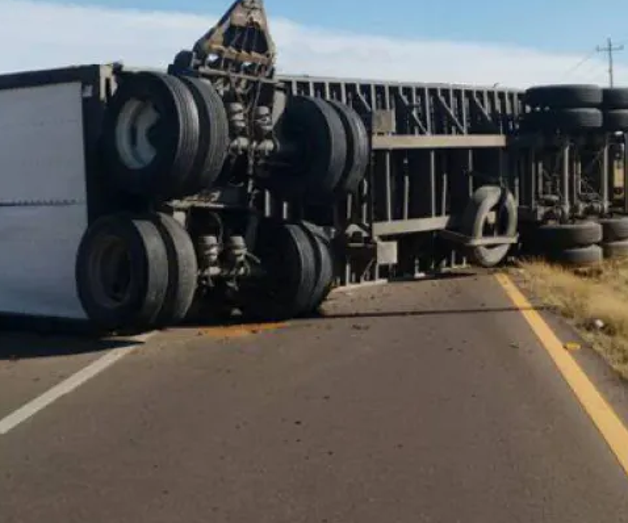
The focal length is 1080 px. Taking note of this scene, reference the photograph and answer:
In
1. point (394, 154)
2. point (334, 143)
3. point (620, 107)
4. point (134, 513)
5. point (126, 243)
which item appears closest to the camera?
point (134, 513)

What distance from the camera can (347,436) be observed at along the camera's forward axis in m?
6.81

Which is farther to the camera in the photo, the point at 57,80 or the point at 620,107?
the point at 620,107

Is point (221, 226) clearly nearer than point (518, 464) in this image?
No

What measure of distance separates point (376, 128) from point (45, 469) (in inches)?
363

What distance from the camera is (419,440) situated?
6.70 m

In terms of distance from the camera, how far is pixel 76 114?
11.6 m

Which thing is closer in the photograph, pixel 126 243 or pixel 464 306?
pixel 126 243

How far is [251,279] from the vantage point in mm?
12551

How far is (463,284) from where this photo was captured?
53.7ft

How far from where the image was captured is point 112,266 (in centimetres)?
1122

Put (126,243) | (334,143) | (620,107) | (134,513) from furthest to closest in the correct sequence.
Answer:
(620,107) > (334,143) > (126,243) > (134,513)

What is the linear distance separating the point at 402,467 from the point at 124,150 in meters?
6.18

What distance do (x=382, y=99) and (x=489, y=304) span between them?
4418mm

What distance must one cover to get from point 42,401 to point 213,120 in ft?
13.3

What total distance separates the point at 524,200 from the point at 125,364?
11333 millimetres

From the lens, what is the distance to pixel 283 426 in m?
7.11

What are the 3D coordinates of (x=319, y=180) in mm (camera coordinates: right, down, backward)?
(71, -978, -13108)

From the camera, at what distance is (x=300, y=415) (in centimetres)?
742

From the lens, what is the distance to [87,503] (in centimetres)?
548

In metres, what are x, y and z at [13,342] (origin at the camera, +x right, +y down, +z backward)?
(-3.26, 0.88, -11.67)

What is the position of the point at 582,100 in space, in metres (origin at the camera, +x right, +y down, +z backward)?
(4.69, -2.82, -19.14)

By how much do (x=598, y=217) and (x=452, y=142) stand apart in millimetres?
4614
